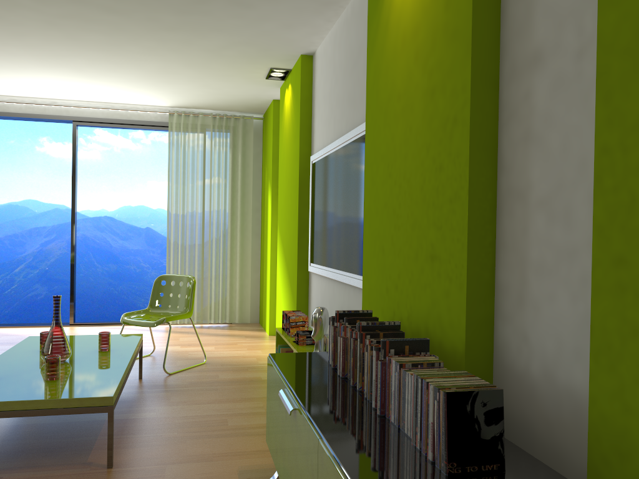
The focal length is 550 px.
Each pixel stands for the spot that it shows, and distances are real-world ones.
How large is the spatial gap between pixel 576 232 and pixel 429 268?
70 cm

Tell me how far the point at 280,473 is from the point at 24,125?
1185cm

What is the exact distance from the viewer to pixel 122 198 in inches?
493

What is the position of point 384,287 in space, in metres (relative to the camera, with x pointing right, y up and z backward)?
(0.30, -0.22, -2.53)

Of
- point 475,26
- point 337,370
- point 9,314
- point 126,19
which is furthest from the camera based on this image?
point 9,314

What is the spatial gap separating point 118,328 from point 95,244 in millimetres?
6526

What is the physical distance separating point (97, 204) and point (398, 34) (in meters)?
11.3

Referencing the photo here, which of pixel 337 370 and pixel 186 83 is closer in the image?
pixel 337 370

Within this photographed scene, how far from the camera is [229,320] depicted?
682 centimetres

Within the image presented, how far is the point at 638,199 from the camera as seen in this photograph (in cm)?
110

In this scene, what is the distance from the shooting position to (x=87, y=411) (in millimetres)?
2625

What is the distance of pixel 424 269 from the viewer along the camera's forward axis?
211 centimetres

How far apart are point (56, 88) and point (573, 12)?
5.67 meters

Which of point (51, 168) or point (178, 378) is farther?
point (51, 168)

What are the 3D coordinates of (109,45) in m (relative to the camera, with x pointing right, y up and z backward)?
(-1.70, 1.57, -4.47)

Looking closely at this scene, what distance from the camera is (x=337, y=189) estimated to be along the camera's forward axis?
3.64 metres

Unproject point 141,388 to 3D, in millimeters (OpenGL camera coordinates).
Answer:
(-1290, -1081, -4021)

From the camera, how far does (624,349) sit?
1132 millimetres

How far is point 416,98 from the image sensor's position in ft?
7.24

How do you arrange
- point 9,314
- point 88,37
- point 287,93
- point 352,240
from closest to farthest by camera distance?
point 352,240 < point 88,37 < point 287,93 < point 9,314

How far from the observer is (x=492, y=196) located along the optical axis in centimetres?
180

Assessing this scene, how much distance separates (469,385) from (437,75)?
3.81 feet
